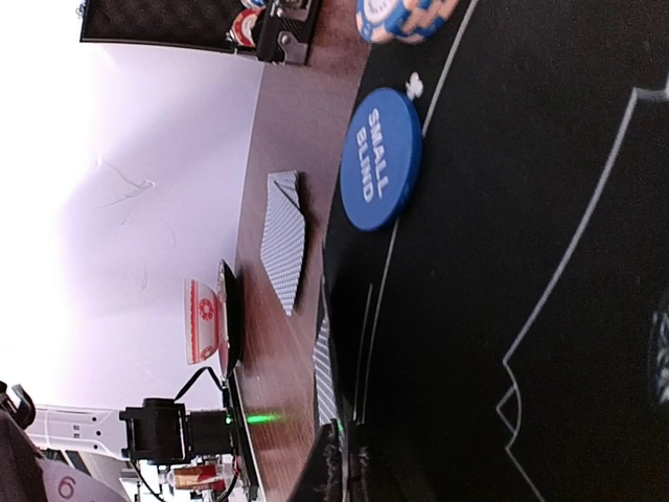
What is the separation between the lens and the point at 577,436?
4.8cm

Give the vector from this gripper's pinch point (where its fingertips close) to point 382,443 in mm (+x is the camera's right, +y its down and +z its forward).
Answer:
(13, 13, 17)

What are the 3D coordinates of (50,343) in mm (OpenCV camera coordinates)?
(-532, 175, 485)

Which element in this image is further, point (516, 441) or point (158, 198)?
point (158, 198)

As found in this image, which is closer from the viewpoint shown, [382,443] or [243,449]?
[382,443]

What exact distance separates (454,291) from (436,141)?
4.0 cm

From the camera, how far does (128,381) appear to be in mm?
585

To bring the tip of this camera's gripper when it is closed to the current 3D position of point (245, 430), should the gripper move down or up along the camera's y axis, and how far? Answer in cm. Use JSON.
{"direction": "down", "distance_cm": 17.3}

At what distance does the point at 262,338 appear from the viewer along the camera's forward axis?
29.2 cm

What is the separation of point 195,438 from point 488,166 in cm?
45.5

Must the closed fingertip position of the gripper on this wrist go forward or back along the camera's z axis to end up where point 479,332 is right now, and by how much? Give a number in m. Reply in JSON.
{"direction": "back", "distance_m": 0.017}

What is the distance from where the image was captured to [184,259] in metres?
0.515

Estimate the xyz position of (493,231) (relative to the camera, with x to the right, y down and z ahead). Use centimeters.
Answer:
(3.4, -0.4, 7.2)

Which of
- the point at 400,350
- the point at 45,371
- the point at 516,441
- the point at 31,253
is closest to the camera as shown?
the point at 516,441

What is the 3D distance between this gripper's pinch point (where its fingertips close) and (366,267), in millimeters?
59

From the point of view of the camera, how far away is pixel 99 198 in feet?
1.402

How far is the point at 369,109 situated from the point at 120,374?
69.9cm

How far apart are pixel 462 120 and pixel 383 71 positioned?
1.97 inches

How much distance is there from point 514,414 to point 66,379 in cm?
78.2

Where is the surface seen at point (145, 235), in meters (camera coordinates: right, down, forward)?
(-0.291, -0.019, 0.477)

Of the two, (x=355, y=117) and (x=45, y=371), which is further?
(x=45, y=371)

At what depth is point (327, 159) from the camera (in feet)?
0.561

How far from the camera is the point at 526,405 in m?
0.060

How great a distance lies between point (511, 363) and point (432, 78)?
78mm

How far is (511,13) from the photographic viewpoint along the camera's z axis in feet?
0.206

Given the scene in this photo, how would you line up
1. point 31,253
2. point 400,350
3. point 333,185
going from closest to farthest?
point 400,350 → point 333,185 → point 31,253

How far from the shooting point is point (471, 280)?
0.078 metres
